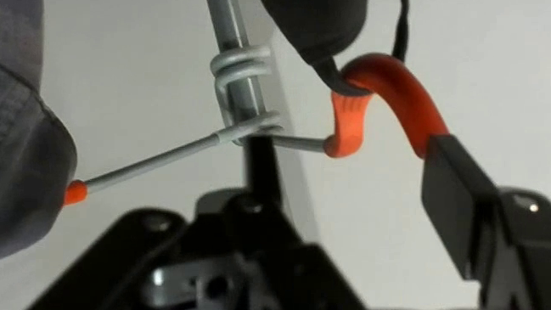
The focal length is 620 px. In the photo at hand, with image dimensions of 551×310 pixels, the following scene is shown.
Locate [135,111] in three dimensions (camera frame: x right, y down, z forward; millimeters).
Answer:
(-166, -51, 726)

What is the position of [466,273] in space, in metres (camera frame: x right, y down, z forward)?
(0.043, 0.026, 0.145)

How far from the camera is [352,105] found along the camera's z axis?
0.30 metres

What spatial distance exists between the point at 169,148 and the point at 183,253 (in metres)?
0.61

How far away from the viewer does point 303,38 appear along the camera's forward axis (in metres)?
0.28

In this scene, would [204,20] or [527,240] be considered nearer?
[527,240]

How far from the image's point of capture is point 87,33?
0.73m

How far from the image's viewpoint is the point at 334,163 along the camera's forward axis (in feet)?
2.23

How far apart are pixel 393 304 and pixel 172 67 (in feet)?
1.18

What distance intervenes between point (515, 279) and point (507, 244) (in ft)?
0.04

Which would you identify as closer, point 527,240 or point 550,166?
point 527,240

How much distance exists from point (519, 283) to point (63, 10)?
0.73m

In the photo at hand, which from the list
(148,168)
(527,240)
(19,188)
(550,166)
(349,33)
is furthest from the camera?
(550,166)

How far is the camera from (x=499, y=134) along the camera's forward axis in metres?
0.65

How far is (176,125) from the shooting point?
2.352 ft

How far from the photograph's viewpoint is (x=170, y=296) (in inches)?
4.59

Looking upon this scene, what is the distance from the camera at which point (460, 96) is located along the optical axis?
0.65 metres

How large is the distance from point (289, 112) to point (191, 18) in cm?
15.9

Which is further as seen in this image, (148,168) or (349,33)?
(148,168)

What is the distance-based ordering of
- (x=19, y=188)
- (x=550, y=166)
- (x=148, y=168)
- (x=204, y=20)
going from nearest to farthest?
(x=19, y=188), (x=148, y=168), (x=550, y=166), (x=204, y=20)

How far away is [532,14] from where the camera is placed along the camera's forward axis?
63.5 cm

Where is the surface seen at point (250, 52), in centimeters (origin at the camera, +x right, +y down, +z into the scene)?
(-2.2, -9.1, 54.4)

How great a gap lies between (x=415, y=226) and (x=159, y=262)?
0.58 meters
